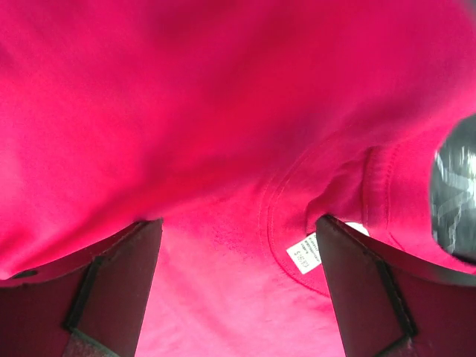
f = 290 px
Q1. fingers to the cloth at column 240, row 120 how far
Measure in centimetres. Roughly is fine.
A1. 5

